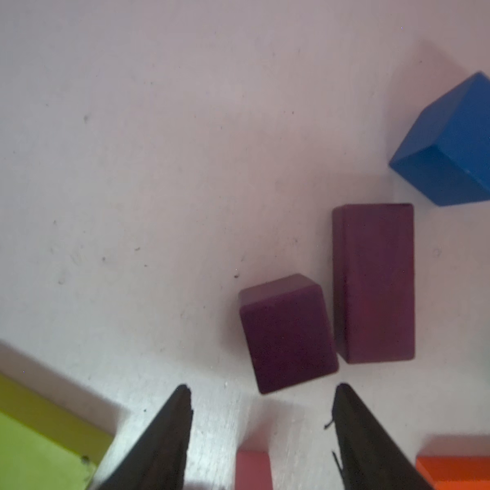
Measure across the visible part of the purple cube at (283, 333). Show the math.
Actual size ≈ 2.9 cm
Edges: (246, 343), (329, 321)
Size in pixels = √((329 - 246)² + (343 - 321)²) = 86 px
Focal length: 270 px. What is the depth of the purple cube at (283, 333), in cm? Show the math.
Distance = focal length · actual size / size in pixels = 270 · 2.9 / 86 = 9.1 cm
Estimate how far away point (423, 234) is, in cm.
12.6
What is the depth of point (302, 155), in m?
0.122
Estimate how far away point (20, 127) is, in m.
0.113
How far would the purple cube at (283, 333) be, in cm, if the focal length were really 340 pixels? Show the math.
Distance = focal length · actual size / size in pixels = 340 · 2.9 / 86 = 11.5 cm
